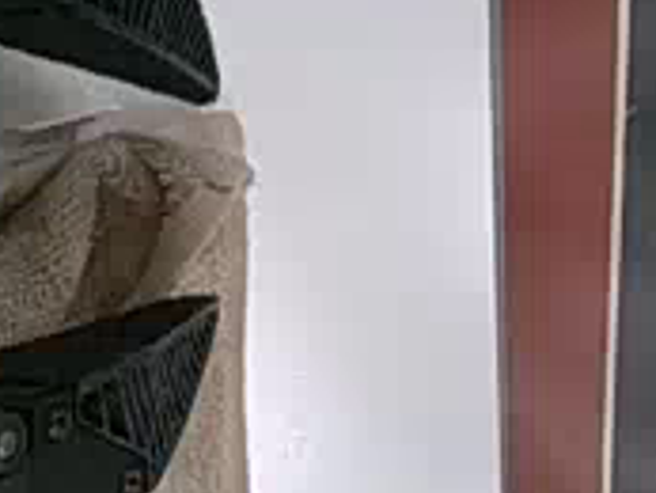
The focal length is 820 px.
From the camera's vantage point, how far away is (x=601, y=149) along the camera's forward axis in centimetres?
282.5

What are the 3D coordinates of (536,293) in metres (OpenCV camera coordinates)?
(0.677, 0.156, 2.615)

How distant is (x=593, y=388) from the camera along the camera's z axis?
3215 millimetres

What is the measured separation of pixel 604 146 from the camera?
111.82 inches

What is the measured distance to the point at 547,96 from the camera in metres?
2.39

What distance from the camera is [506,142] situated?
2253 millimetres

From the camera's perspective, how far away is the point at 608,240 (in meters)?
3.04

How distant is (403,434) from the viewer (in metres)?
0.38

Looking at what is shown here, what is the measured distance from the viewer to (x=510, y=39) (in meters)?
2.14

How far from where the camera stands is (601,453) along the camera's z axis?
341.6 cm

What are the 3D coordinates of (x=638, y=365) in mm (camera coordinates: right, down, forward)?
(1427, 559, 3630)
